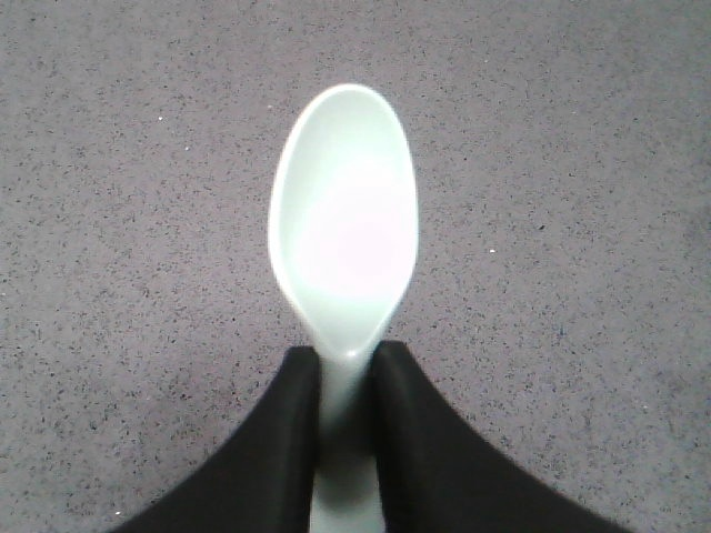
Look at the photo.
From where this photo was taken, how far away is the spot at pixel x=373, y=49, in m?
0.544 m
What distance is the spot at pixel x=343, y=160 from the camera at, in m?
0.114 m
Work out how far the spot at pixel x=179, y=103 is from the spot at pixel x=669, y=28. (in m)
0.542 m
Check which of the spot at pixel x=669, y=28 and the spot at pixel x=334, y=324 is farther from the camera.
the spot at pixel x=669, y=28
